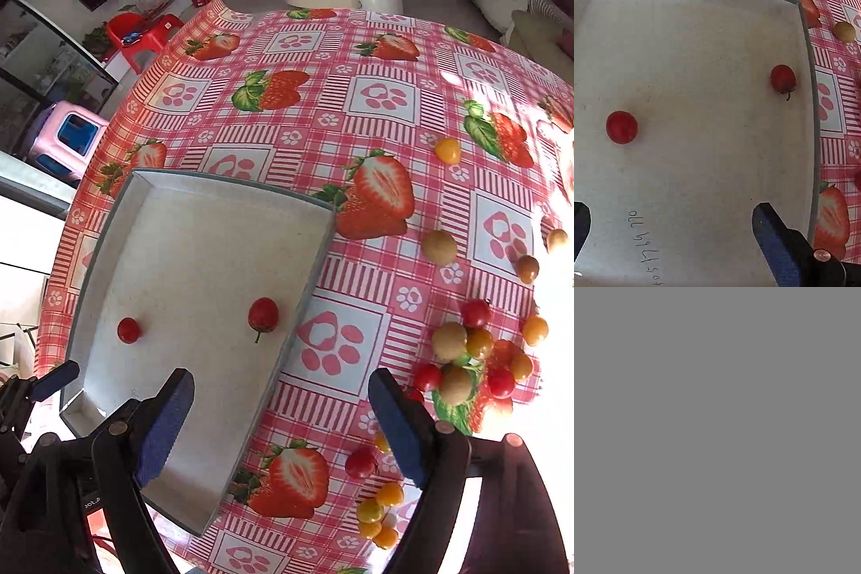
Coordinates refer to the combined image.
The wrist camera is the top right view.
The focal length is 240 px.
The range from the camera to the spot at (831,213) is 197 mm.
When the spot at (735,266) and the spot at (790,95) are compared by camera distance, the farther is the spot at (790,95).
The depth of the spot at (764,263) is 172 mm.
From where the picture was taken, the spot at (798,77) is about 201 mm away.
